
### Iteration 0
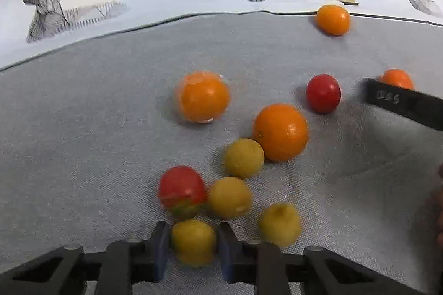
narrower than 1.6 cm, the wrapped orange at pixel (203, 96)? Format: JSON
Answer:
{"result": false}

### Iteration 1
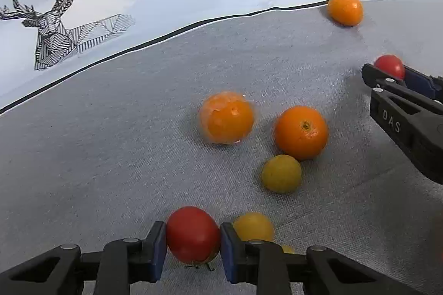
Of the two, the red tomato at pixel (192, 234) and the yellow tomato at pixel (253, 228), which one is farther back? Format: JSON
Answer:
{"result": "yellow tomato"}
